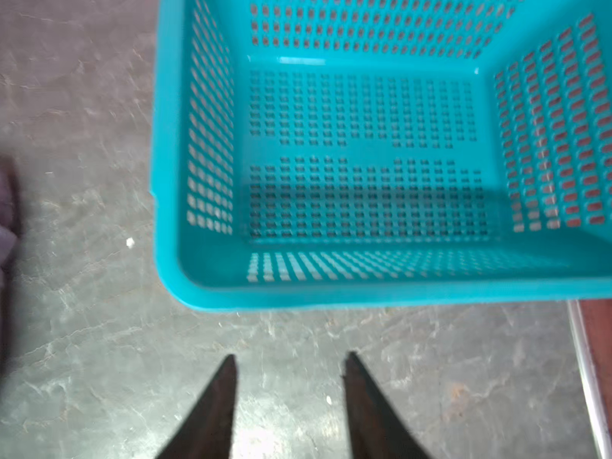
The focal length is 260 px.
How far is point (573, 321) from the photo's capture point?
300 mm

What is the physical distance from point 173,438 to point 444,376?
0.926ft

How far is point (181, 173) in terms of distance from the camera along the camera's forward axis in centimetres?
15.0

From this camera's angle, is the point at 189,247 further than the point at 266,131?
No

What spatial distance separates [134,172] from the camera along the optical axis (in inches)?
9.43

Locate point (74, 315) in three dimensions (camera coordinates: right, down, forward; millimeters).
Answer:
(-208, 72, 218)

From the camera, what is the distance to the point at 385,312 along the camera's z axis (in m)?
0.267

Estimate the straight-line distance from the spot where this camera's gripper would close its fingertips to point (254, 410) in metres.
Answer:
0.180

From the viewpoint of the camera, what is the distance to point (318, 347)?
9.91 inches

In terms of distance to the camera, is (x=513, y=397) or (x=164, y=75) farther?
(x=513, y=397)

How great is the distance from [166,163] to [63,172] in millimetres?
172

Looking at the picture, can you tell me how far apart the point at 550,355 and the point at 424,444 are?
0.161m

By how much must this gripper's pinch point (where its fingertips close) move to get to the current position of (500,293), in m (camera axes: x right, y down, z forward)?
(0.123, -0.013, 0.069)

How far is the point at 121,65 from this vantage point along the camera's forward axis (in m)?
0.248

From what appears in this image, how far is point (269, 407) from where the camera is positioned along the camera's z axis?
23.8 cm

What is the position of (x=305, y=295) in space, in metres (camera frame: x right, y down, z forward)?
(-0.001, 0.034, 0.147)

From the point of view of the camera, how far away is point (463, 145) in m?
0.298

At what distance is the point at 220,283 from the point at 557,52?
342 mm

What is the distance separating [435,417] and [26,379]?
0.371m

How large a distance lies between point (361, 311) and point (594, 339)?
32.5cm

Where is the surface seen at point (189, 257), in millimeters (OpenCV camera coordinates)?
(-71, 16, 152)

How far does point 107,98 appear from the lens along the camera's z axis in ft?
0.796

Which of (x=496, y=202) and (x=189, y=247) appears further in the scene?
(x=496, y=202)

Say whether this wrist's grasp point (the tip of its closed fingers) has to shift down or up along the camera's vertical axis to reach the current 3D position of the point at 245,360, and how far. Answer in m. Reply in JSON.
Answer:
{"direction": "down", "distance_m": 0.066}

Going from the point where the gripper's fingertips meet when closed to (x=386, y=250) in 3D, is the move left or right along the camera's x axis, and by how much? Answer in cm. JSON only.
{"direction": "right", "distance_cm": 8.5}
